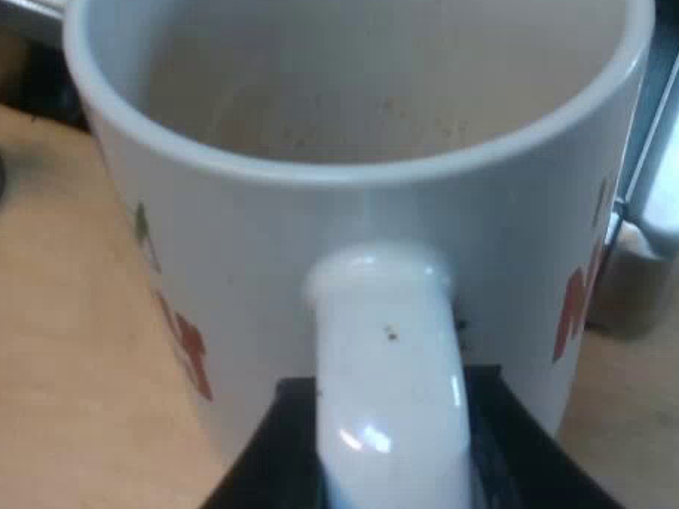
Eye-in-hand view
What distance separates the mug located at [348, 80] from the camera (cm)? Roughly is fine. Its depth is about 18 cm.
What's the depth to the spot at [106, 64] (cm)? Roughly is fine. The spot at [106, 64] sits about 13 cm away.
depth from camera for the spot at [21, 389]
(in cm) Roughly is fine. 35 cm, roughly.
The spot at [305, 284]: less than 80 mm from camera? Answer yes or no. No.
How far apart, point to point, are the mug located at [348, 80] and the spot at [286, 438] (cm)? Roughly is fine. Somewhere around 10 cm.
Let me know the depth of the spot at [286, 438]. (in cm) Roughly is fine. 9 cm or so.
